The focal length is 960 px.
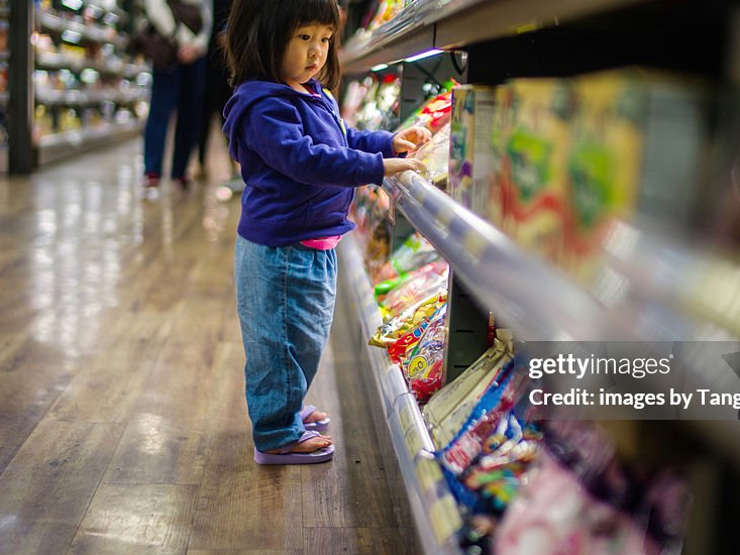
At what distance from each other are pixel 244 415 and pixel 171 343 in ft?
2.01

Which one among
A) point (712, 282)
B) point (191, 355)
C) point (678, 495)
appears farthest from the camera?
point (191, 355)

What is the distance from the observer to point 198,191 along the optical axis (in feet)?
20.7

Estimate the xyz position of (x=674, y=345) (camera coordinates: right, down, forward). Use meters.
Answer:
(0.18, 0.04, 0.56)

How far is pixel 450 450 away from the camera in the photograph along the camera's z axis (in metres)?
1.36

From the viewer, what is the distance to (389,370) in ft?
6.14

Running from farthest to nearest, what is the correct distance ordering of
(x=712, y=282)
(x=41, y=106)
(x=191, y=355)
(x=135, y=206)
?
(x=41, y=106) > (x=135, y=206) > (x=191, y=355) > (x=712, y=282)

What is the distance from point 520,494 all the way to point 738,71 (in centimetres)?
64

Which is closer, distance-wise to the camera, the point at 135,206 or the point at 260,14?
the point at 260,14

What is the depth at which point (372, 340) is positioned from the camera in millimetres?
1976

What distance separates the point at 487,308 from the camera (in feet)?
5.27

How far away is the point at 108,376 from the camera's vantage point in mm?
2421

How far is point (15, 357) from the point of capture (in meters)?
2.54

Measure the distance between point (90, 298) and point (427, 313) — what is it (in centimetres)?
165

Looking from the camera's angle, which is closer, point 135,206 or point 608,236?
point 608,236

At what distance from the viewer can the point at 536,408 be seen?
1213mm

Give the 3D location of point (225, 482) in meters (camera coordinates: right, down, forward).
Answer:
(-0.27, 0.39, 1.83)

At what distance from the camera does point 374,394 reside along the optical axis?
2298 mm

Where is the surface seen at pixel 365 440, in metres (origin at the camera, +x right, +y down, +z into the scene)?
(-0.01, 0.36, 2.11)

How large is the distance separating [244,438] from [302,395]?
198 mm

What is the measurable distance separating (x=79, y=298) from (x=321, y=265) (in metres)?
1.59

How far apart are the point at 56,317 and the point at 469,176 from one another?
1969 millimetres

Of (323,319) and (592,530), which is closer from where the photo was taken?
(592,530)
